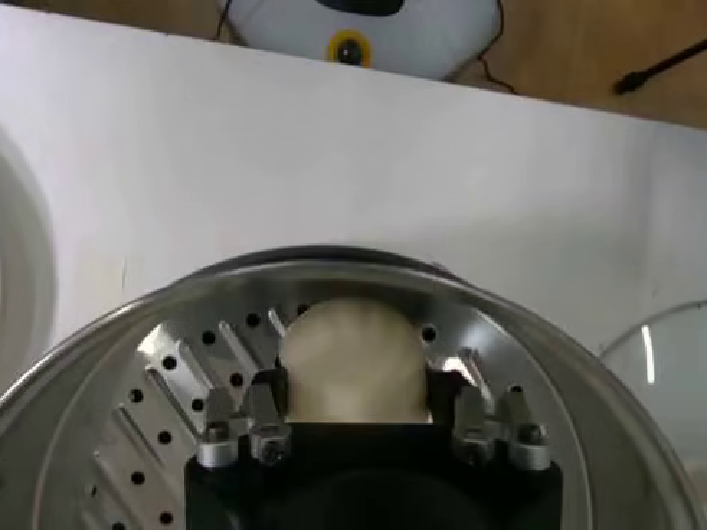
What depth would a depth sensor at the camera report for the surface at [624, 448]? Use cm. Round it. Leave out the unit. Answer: 19
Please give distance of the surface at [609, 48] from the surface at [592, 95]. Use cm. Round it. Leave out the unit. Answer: 12
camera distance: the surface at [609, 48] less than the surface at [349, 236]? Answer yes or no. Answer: No
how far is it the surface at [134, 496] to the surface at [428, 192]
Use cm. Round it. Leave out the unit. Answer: 28
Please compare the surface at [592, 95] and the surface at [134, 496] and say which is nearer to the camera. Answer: surface at [134, 496]
